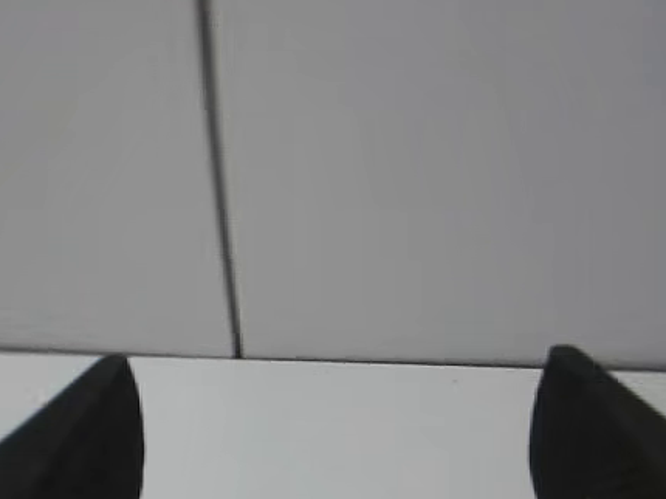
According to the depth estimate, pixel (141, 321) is 381 mm from the camera.
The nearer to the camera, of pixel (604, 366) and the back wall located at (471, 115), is the back wall located at (471, 115).
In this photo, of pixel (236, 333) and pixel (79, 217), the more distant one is pixel (236, 333).
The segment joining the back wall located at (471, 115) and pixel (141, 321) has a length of 192 mm.
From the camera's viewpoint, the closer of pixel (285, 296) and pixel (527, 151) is pixel (527, 151).
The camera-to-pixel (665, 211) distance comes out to 325 mm.
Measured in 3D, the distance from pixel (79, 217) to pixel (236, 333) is 98 mm.
